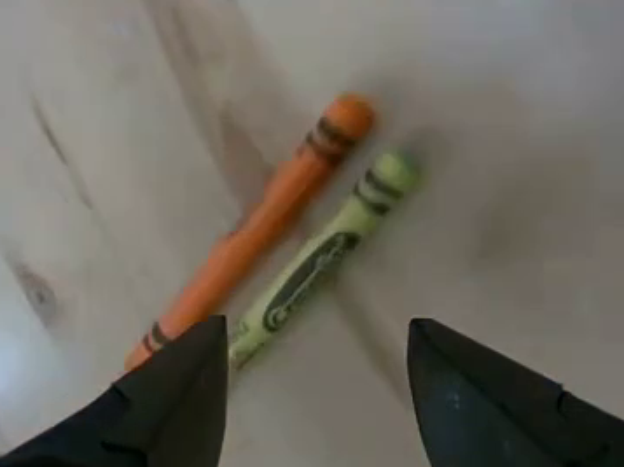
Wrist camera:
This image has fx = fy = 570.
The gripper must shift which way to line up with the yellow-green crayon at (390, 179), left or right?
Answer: right
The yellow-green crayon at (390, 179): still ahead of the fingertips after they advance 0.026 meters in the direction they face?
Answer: no
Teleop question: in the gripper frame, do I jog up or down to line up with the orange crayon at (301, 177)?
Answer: up
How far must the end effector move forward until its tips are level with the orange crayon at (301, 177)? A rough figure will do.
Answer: about 0.02 meters
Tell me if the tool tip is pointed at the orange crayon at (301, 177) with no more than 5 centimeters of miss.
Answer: yes
